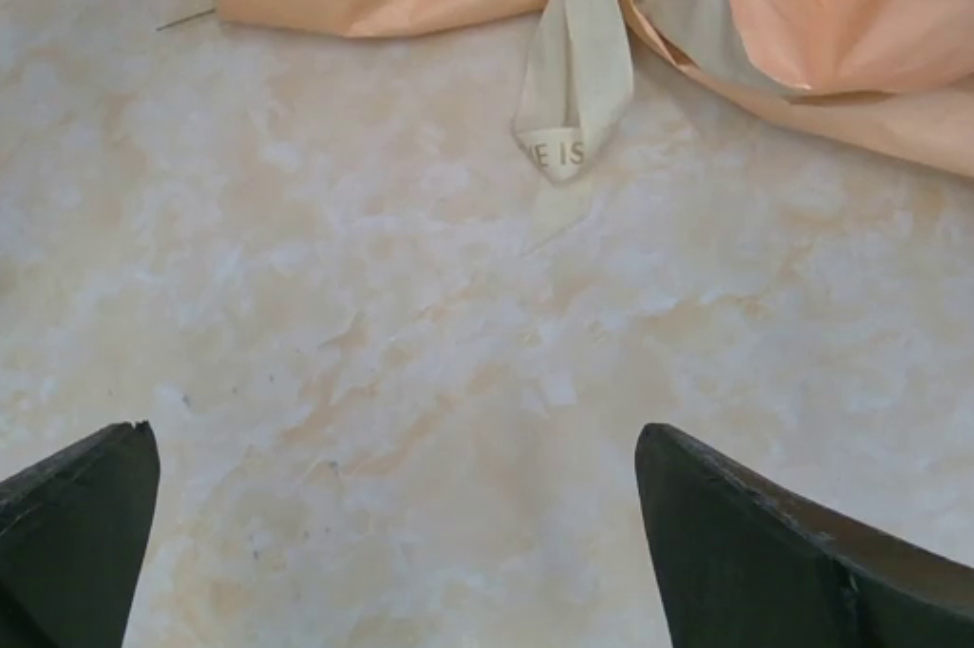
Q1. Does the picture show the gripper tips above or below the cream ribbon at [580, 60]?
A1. below

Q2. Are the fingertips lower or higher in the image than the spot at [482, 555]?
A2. higher

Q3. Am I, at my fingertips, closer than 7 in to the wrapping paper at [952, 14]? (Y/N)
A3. N

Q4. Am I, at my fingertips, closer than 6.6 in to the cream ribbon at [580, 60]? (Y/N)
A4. N

